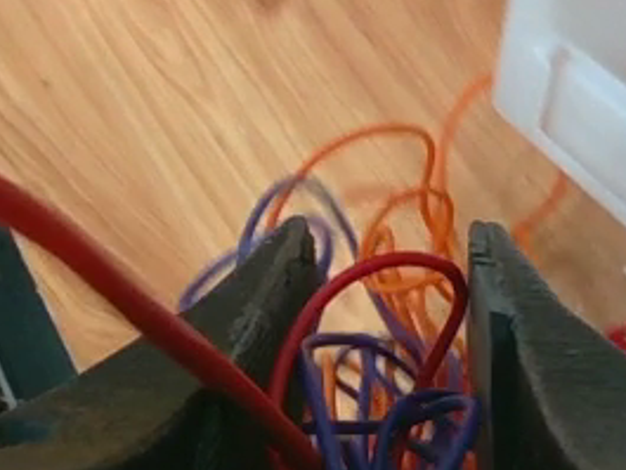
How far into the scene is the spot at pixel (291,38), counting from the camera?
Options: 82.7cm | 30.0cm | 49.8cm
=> 30.0cm
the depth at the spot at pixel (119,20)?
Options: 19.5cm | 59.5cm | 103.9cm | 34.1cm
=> 34.1cm
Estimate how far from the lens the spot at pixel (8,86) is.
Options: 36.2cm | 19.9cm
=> 36.2cm
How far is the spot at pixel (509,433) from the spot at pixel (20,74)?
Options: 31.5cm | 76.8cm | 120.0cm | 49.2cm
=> 31.5cm
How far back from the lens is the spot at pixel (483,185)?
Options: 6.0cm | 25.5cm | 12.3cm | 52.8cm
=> 25.5cm
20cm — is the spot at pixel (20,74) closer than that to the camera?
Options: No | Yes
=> No
